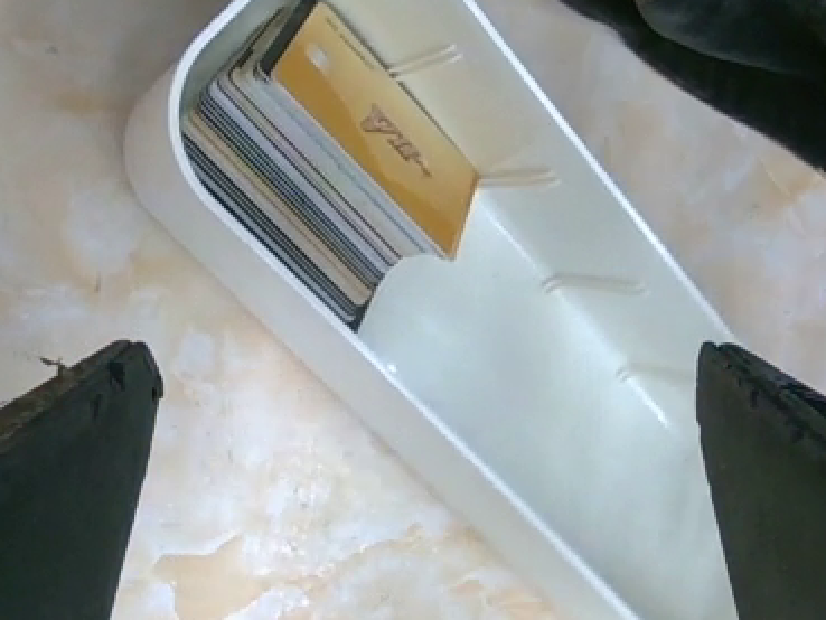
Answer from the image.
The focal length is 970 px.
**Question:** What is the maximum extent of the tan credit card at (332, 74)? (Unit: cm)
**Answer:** It comes to about 8.9 cm.

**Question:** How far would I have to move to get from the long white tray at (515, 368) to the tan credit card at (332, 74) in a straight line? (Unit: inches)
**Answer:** I get 5.7 in.

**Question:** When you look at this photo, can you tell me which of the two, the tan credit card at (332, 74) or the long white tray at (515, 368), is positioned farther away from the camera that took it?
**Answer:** The long white tray is the more distant one.

